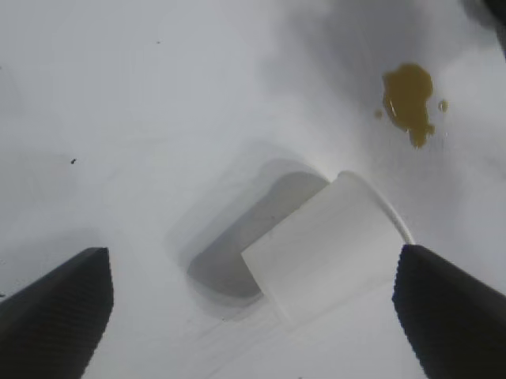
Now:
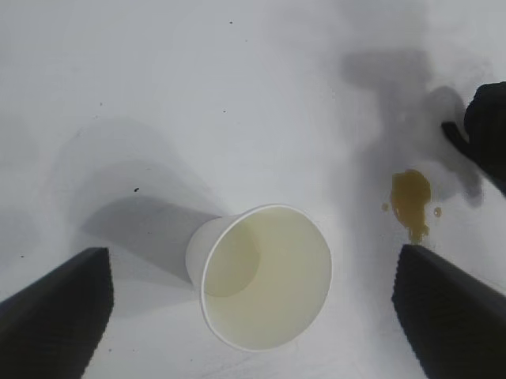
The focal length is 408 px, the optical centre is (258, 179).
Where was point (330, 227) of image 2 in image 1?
[317, 152]
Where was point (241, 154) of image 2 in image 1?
[192, 92]
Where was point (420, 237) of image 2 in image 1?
[424, 138]
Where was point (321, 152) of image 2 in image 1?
[290, 67]
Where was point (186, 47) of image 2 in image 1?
out of view
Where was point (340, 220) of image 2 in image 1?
[327, 142]
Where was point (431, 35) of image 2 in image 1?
out of view
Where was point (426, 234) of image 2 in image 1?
[431, 133]
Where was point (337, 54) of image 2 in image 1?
out of view
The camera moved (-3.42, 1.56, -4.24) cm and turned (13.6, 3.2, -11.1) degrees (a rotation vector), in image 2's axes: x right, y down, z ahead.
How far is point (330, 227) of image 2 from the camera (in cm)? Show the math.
Match in image 1: (317, 152)
Lens distortion: small
Without the rotation = (317, 152) rotated by (-13.6, -3.2, 11.1) degrees = (289, 259)
Parallax in x = 289 - 330 = -41 px
Pixels from centre = 289 - 258 = 31 px
Depth = (focal length * move right - pixels from centre * move ahead) / parallax = (408 * (-3.42) - 31 * (-4.24)) / (-41) = (-1395.36 - (-131.44)) / (-41) = -1263.92 / (-41) = 30.8 cm
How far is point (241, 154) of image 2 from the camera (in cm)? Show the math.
Match in image 1: (192, 92)
Lens distortion: small
Without the rotation = (192, 92) rotated by (-13.6, -3.2, 11.1) degrees = (179, 176)
Parallax in x = 179 - 241 = -62 px
Pixels from centre = 179 - 258 = -79 px
Depth = (focal length * move right - pixels from centre * move ahead) / parallax = (408 * (-3.42) - (-79) * (-4.24)) / (-62) = (-1395.36 - 334.96) / (-62) = -1730.32 / (-62) = 27.9 cm
